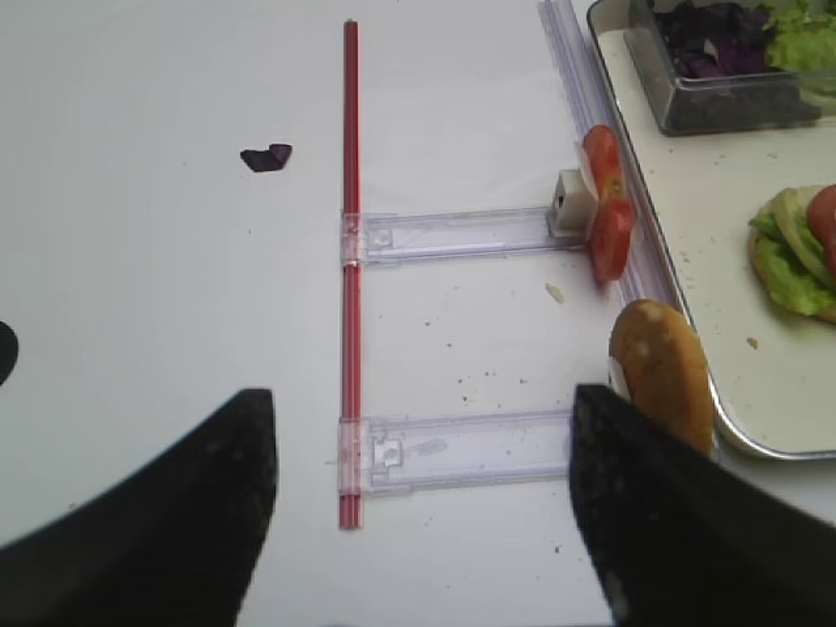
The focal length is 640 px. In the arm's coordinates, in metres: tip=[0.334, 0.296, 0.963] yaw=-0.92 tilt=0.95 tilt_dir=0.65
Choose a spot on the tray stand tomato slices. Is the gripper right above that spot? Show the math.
Tray stand tomato slices: pixel (608, 201)
Going straight down, the gripper lands at: (419, 589)
Error right in the picture ≈ 0.105 m
Error up in the picture ≈ 0.185 m
Picture right, in the arm's axes = (cos(yaw), sin(yaw)) = (cos(-0.92), sin(-0.92)) = (0.606, -0.796)
Picture up, in the arm's axes = (-sin(yaw), cos(yaw)) = (0.796, 0.606)
Move = error right × picture right + error up × picture up = 0.105 × (0.606, -0.796) + 0.185 × (0.796, 0.606) = (0.211, 0.029) m
Goal = tip + move = (0.334, 0.296) + (0.211, 0.029) = (0.545, 0.325) m
Length of the move = √(0.211² + 0.029²) = 0.213 m
Lined up (within 0.02 m)? 0.213 ≥ 0.02, so no
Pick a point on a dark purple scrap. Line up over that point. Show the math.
Dark purple scrap: pixel (268, 157)
Going straight down, the gripper lands at: (419, 589)
Error right in the picture ≈ -0.105 m
Error up in the picture ≈ 0.278 m
Picture right, in the arm's axes = (cos(yaw), sin(yaw)) = (cos(-0.92), sin(-0.92)) = (0.606, -0.796)
Picture up, in the arm's axes = (-sin(yaw), cos(yaw)) = (0.796, 0.606)
Move = error right × picture right + error up × picture up = -0.105 × (0.606, -0.796) + 0.278 × (0.796, 0.606) = (0.158, 0.252) m
Goal = tip + move = (0.334, 0.296) + (0.158, 0.252) = (0.492, 0.548) m
Length of the move = √(0.158² + 0.252²) = 0.297 m
Lined up before the move (within 0.02 m)? 0.297 ≥ 0.02, so no
